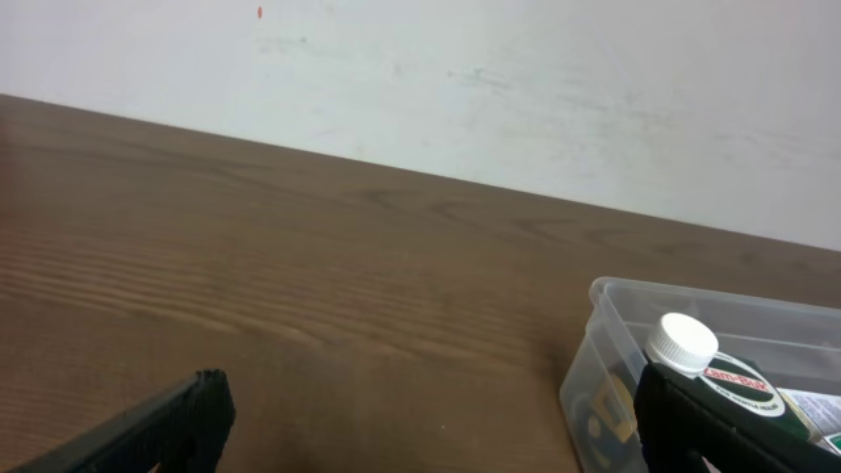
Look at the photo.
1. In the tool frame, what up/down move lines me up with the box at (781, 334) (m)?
Down by 0.130 m.
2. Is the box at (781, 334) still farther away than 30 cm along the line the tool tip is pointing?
No.
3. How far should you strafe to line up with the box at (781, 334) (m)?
Right by 0.265 m.
